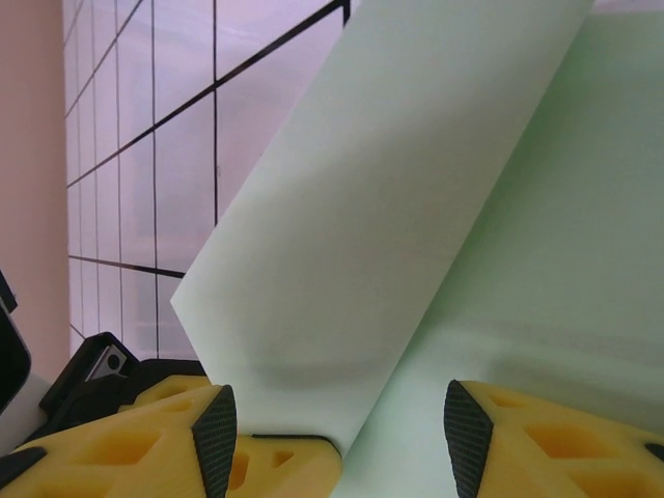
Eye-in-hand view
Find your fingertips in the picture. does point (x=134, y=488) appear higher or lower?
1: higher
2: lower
2
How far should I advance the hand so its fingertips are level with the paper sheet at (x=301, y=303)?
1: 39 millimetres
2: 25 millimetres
2
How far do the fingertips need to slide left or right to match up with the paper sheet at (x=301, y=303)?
10 millimetres left
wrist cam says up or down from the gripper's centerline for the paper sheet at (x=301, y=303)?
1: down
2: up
2
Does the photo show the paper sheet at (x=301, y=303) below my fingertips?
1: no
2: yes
1
